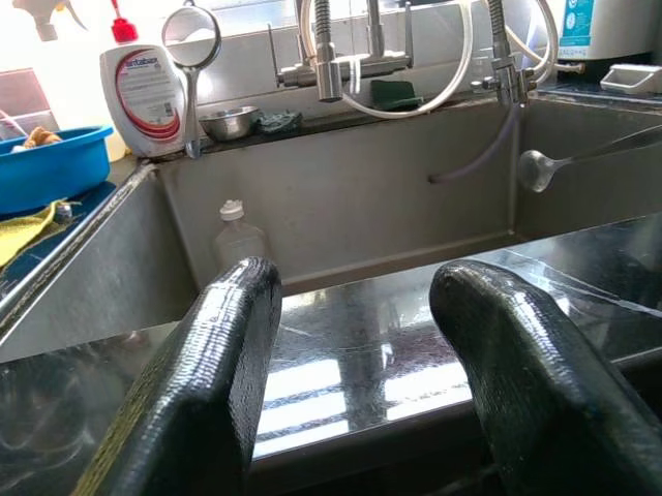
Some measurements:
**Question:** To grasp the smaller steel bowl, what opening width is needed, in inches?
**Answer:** Just about 1.5 in.

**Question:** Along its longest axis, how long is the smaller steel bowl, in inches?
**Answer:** It comes to about 2.8 in.

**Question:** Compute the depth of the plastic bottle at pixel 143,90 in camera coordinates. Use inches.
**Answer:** 20.0 in.

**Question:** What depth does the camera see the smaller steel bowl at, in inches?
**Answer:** About 21.4 in from the camera.

